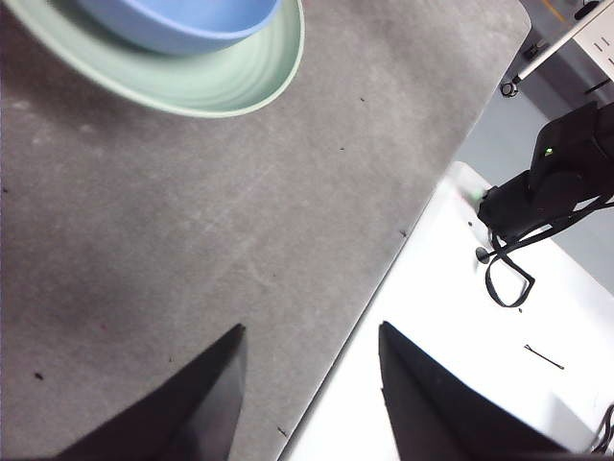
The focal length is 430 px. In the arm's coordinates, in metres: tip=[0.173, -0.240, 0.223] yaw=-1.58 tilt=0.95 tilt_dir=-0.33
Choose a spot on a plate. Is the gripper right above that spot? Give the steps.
Plate: at (221, 81)
Where the gripper would land: (190, 418)
Offset right in the picture: about -0.022 m (as if seen from straight overhead; perspective puts the point's pixel right of the landing spot)
Offset up in the picture: about 0.223 m
Picture right, in the arm's axes = (cos(yaw), sin(yaw)) = (cos(-1.58), sin(-1.58)) = (-0.009, -1.000)
Picture up, in the arm's axes = (-sin(yaw), cos(yaw)) = (1.000, -0.009)
Move = offset right * picture right + offset up * picture up = -0.022 * (-0.009, -1.000) + 0.223 * (1.000, -0.009) = (0.223, 0.020) m
Goal = tip + move = (0.173, -0.240) + (0.223, 0.020) = (0.396, -0.220) m
Distance to move = sqrt(0.223^2 + 0.020^2) = 0.224 m
Lined up (within 0.02 m)? 0.224 >= 0.02, so no
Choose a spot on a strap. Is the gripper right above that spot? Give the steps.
Strap: at (493, 281)
Where the gripper would land: (190, 418)
Offset right in the picture: about 0.302 m
Offset up in the picture: about 0.150 m
Picture right, in the arm's axes = (cos(yaw), sin(yaw)) = (cos(-1.58), sin(-1.58)) = (-0.009, -1.000)
Picture up, in the arm's axes = (-sin(yaw), cos(yaw)) = (1.000, -0.009)
Move = offset right * picture right + offset up * picture up = 0.302 * (-0.009, -1.000) + 0.150 * (1.000, -0.009) = (0.147, -0.303) m
Goal = tip + move = (0.173, -0.240) + (0.147, -0.303) = (0.320, -0.543) m
Distance to move = sqrt(0.147^2 + (-0.303)^2) = 0.337 m
Lined up (within 0.02 m)? 0.337 >= 0.02, so no
